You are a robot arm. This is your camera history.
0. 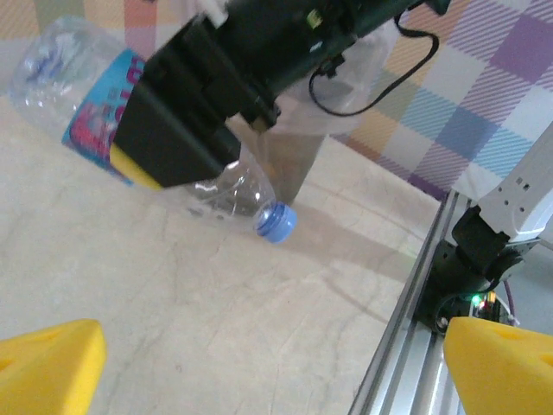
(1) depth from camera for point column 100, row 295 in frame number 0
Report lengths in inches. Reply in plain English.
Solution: 14 inches from the camera.
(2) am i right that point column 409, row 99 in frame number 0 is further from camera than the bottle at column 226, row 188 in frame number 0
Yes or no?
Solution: Yes
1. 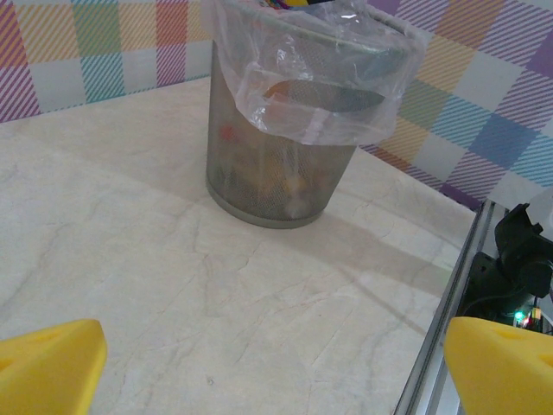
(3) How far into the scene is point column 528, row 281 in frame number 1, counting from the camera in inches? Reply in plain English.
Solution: That's 16 inches.
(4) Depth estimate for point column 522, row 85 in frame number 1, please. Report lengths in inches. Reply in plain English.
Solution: Around 24 inches.
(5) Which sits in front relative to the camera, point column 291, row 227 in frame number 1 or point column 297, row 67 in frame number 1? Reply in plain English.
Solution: Should be point column 297, row 67 in frame number 1.
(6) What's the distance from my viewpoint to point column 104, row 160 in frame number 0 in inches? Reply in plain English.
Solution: Roughly 8 inches from the viewpoint.
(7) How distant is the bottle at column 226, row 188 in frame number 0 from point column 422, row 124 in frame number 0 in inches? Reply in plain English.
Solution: Roughly 26 inches.
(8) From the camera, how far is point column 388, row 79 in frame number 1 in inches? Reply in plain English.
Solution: 13 inches from the camera.
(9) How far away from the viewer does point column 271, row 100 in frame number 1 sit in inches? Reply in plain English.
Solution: About 14 inches.
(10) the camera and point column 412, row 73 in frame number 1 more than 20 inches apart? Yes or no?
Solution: No
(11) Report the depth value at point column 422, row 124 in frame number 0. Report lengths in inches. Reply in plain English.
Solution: 29 inches, roughly.
